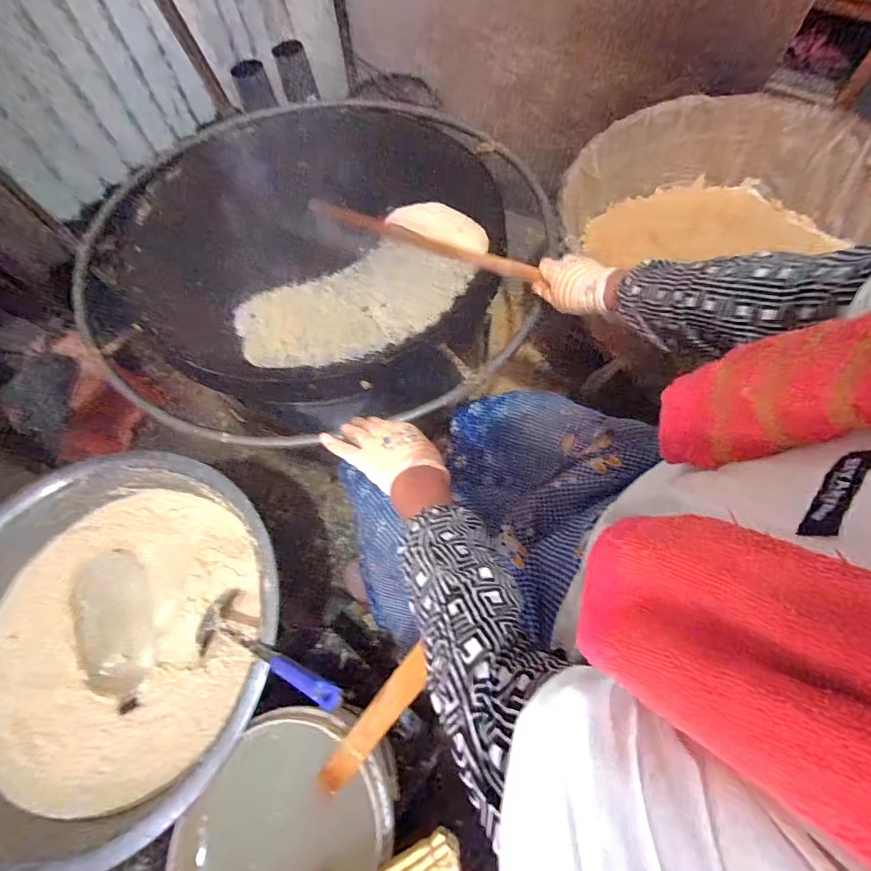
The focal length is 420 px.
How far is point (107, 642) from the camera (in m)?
0.625
